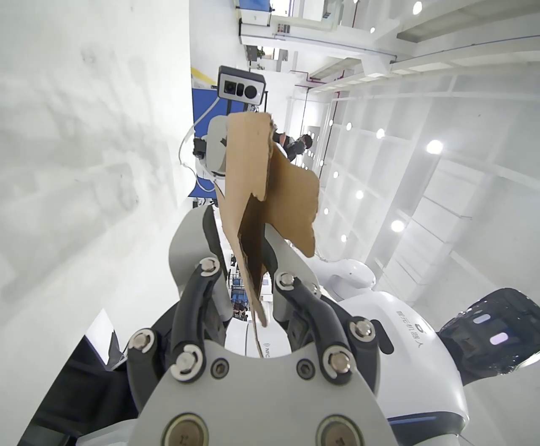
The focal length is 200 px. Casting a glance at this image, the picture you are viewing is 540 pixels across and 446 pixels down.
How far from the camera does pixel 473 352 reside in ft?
1.32

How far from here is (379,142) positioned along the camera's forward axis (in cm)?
484.5

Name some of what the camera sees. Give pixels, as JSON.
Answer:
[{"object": "carton", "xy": [271, 185]}]

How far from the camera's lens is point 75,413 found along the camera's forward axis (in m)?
0.45

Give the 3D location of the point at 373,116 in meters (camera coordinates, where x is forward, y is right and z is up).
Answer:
(5.209, 2.924, 2.981)

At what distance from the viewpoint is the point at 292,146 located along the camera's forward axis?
2524 mm

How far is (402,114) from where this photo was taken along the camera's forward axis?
172.71 inches

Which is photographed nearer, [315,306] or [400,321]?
[315,306]

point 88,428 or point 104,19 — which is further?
point 88,428

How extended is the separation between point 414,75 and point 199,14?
4.57 m

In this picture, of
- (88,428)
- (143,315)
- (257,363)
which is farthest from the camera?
(143,315)

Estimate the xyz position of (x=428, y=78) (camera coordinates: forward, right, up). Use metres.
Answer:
(3.876, 3.443, 3.121)

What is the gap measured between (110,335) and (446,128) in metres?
5.54

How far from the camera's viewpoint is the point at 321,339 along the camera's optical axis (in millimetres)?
65

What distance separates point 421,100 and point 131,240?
5.66 meters

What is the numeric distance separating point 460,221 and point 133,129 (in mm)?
4846

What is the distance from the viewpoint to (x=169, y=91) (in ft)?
1.35

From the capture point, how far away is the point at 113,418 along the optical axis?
48.8cm
